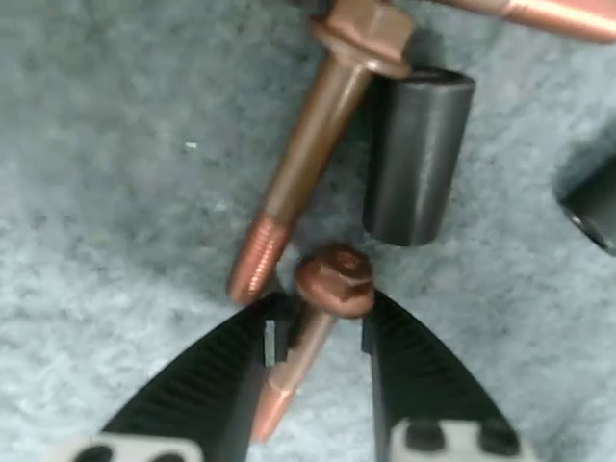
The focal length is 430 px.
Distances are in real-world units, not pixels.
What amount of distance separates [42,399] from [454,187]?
0.131 metres

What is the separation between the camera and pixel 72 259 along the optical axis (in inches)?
4.14

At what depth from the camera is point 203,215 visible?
0.103 m

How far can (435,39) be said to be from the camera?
8.9 centimetres

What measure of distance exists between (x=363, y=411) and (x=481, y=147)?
0.096 m

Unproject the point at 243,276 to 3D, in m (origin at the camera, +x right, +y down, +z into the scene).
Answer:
(-0.016, 0.011, 0.106)

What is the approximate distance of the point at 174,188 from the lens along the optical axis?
3.87 inches

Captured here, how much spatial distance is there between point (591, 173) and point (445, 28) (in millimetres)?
55

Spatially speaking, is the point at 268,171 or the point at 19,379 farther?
the point at 19,379

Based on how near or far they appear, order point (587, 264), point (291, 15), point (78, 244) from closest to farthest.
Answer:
point (291, 15), point (78, 244), point (587, 264)

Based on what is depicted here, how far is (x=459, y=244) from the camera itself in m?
0.116

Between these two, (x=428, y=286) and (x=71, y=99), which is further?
(x=428, y=286)

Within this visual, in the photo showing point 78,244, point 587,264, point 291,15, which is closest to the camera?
point 291,15

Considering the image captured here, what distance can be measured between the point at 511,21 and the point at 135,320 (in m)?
0.111

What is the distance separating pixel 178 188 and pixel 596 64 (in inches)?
3.80

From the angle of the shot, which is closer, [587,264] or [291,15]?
[291,15]

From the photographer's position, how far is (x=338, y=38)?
72 millimetres

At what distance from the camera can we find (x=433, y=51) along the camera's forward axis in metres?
0.090

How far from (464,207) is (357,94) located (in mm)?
47

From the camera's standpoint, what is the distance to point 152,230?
103 millimetres

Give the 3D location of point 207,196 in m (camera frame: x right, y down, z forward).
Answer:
(-0.023, -0.008, 0.100)

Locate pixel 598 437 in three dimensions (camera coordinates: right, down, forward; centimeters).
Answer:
(11.8, 8.3, 17.4)

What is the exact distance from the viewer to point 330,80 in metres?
0.079
